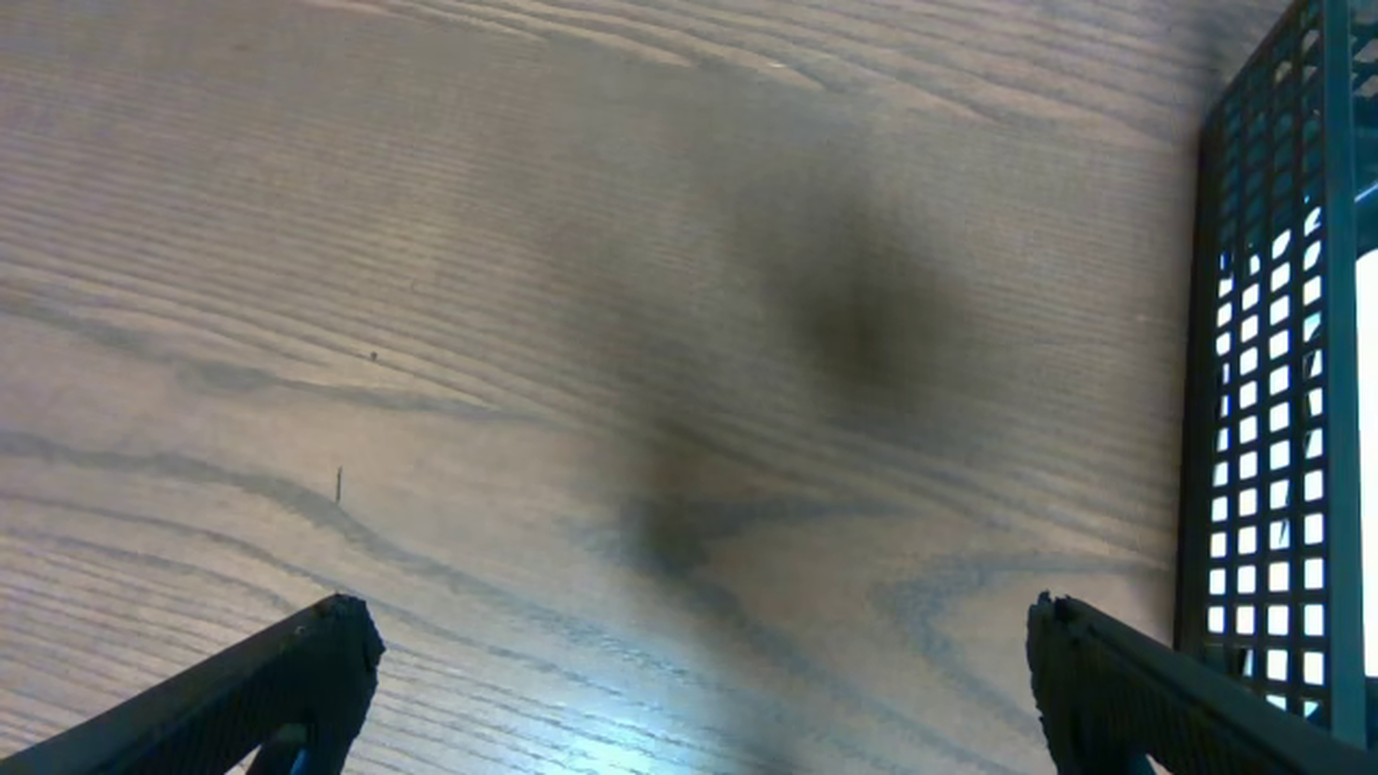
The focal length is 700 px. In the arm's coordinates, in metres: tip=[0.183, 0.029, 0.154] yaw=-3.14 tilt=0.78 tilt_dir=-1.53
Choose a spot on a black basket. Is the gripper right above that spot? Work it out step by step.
Black basket: at (1271, 552)
Spot straight below the gripper: (705, 625)
Error right in the picture ≈ 0.164 m
Error up in the picture ≈ 0.022 m
Picture right, in the arm's axes = (cos(yaw), sin(yaw)) = (cos(-3.14), sin(-3.14)) = (-1.000, -0.002)
Picture up, in the arm's axes = (-sin(yaw), cos(yaw)) = (0.002, -1.000)
Move = error right * picture right + error up * picture up = 0.164 * (-1.000, -0.002) + 0.022 * (0.002, -1.000) = (-0.164, -0.022) m
Target = tip + move = (0.183, 0.029) + (-0.164, -0.022) = (0.019, 0.007) m
Distance to move = sqrt((-0.164)^2 + (-0.022)^2) = 0.165 m
Lined up (within 0.02 m)? 0.165 >= 0.02, so no
